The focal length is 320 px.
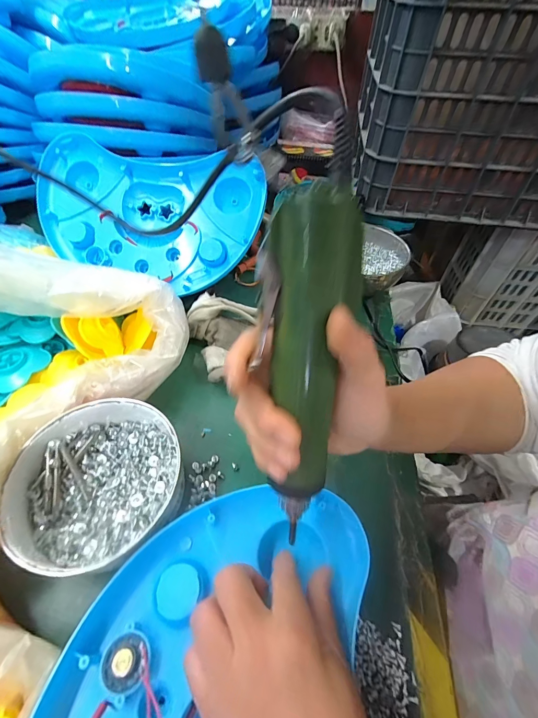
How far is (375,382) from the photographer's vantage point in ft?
0.629

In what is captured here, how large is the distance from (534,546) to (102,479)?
336mm

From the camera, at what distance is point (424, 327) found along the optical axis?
732 millimetres

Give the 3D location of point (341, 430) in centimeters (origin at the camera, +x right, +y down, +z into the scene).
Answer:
(5.2, 5.1, 22.6)

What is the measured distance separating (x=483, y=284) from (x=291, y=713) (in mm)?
839

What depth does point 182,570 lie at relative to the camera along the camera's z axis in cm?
23.7

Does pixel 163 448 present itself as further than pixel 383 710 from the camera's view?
Yes

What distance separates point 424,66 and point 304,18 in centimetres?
38.3

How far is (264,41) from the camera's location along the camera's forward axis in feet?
2.174

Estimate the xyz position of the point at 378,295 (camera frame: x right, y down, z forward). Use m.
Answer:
(0.179, -0.103, 0.518)

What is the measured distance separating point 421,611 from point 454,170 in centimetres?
58.7

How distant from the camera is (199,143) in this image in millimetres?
536

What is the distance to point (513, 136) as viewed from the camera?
457mm

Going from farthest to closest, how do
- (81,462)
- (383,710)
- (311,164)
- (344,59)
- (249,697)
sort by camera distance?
(344,59)
(311,164)
(81,462)
(383,710)
(249,697)

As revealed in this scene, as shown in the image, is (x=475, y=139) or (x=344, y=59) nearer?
(x=475, y=139)

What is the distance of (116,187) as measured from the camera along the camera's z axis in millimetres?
465

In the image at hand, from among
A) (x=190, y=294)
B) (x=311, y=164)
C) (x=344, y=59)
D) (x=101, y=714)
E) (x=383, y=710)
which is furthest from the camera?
(x=344, y=59)

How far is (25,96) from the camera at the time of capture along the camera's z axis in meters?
0.522

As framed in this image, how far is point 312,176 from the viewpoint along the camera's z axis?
65.7 centimetres

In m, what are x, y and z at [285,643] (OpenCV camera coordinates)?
(0.009, 0.157, 0.176)

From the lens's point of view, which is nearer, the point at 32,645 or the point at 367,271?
the point at 32,645

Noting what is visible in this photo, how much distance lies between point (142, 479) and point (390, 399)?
0.776ft

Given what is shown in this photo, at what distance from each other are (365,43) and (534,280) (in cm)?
65.9
